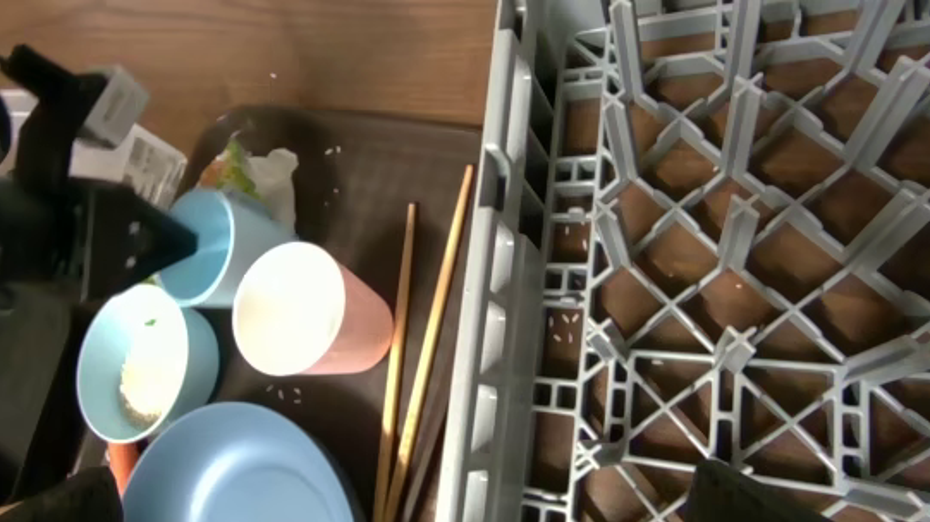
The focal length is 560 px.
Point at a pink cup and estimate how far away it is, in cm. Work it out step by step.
Location: (312, 316)
Edge pixels: (312, 244), (312, 373)
Size in pixels = 373 − 244 = 129 px
Physical size ≈ 7.3 cm
Distance = focal length × physical size / size in pixels = 560 × 7.3 / 129 = 31.7 cm
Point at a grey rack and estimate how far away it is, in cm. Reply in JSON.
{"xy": [549, 198], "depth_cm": 33.3}
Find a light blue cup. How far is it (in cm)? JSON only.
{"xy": [234, 229], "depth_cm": 34.2}
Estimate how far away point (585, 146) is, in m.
0.34
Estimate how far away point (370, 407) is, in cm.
37.1
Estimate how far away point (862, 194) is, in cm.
27.1
